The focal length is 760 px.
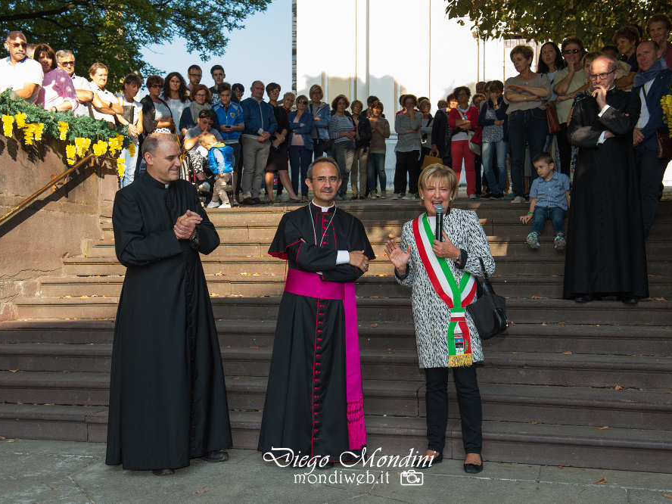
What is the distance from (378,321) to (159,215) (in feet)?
8.46

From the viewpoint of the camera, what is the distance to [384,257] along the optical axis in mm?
8078

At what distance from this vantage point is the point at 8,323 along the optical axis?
7.47 metres

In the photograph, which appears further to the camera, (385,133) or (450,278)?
(385,133)

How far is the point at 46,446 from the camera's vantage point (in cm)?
581

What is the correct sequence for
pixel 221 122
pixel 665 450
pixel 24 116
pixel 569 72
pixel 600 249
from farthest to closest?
1. pixel 221 122
2. pixel 569 72
3. pixel 24 116
4. pixel 600 249
5. pixel 665 450

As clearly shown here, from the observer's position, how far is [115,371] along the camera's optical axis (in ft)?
16.8

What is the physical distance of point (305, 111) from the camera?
12.8 meters

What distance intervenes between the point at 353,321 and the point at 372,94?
15.1m

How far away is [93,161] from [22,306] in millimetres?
2129

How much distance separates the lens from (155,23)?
17436mm

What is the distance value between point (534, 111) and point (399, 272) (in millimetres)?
5160

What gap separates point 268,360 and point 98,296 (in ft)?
8.41

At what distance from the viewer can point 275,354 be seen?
5.19 m

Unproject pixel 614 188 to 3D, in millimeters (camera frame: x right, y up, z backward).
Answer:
(2374, 539, -6458)

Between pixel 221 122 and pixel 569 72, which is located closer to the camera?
pixel 569 72

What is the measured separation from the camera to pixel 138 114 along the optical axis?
34.4 ft

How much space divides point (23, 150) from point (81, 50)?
10284mm

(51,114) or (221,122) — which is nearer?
(51,114)

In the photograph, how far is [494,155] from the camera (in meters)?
10.8

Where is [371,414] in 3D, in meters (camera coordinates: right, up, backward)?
(0.27, -1.24, -5.80)

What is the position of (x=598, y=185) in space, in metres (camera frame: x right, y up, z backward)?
(2.26, 0.58, -6.52)

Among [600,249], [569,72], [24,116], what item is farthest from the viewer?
[569,72]
